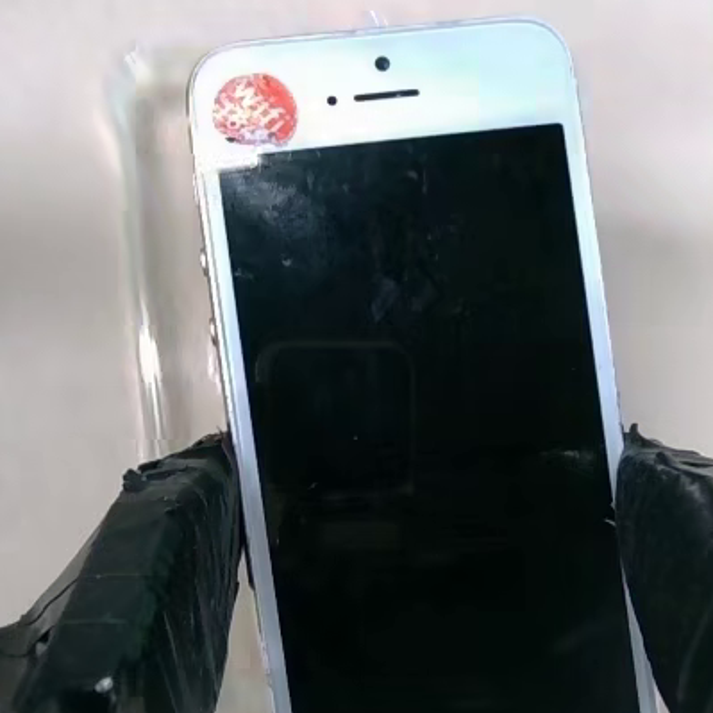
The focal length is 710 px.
I'm wondering how far the small red round sticker at (x=254, y=108) is from the white smartphone at (x=394, y=195). Tell me briefly.
=> I get 23 mm.
width of the small red round sticker at (x=254, y=108)? Tell me briefly.
=> About 11 mm across.
